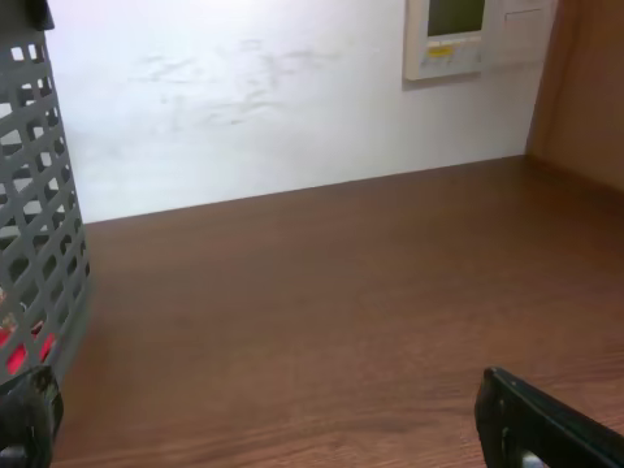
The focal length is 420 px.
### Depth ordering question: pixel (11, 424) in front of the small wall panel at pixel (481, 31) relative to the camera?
yes

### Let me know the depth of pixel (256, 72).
55.6 cm from the camera.

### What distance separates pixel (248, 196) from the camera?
It's roughly 63.6 cm from the lens.

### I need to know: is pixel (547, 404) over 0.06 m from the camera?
yes

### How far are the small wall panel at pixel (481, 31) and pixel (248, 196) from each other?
Around 40.2 cm.

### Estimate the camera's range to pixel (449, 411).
Its depth is about 29.4 cm.

